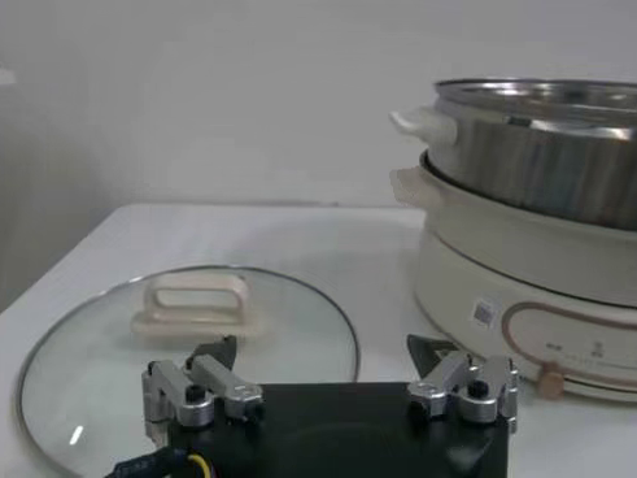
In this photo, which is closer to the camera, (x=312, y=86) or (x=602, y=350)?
(x=602, y=350)

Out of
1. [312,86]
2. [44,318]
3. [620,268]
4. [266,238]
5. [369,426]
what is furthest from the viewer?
[312,86]

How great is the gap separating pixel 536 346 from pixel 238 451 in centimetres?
27.3

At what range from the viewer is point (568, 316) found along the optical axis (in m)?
0.31

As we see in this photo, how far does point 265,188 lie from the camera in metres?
0.71

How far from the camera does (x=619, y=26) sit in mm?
628

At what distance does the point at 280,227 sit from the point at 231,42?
0.28 meters

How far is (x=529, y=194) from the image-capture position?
0.30m

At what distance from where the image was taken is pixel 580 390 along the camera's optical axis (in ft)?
1.08

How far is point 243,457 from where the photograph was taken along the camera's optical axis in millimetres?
130

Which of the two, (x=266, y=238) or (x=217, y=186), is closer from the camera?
(x=266, y=238)

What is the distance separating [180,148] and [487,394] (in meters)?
0.63

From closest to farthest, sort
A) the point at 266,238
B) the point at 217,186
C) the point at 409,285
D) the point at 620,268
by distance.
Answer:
1. the point at 620,268
2. the point at 409,285
3. the point at 266,238
4. the point at 217,186

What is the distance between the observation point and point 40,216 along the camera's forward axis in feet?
2.36

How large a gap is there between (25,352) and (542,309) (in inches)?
16.77

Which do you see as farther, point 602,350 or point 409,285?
point 409,285

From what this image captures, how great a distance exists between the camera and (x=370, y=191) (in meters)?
0.72

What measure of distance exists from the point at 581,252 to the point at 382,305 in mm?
206

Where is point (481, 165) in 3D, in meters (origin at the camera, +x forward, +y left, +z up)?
(0.327, -0.123, 0.055)

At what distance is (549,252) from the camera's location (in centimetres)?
30.4

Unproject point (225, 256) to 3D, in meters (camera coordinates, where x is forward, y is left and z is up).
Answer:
(0.545, 0.121, -0.023)

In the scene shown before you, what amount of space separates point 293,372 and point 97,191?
1.749ft

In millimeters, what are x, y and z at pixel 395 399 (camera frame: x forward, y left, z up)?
(160, -28, -60)
